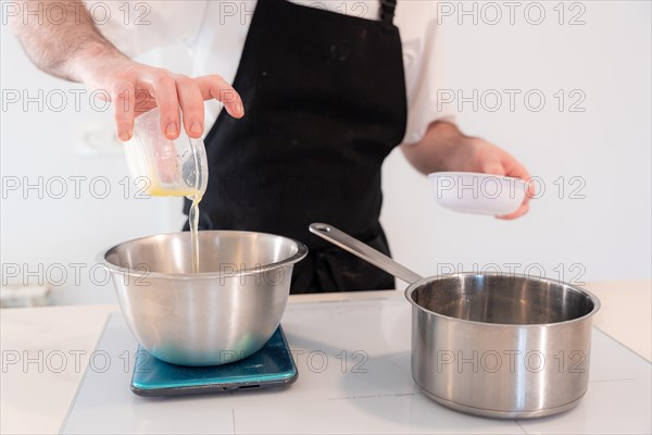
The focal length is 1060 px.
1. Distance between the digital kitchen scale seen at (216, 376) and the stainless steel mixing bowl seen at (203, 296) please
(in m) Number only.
0.1
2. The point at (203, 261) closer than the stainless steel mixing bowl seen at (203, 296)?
No.
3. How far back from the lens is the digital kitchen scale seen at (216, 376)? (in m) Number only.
1.1
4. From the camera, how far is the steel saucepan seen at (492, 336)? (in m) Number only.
1.0
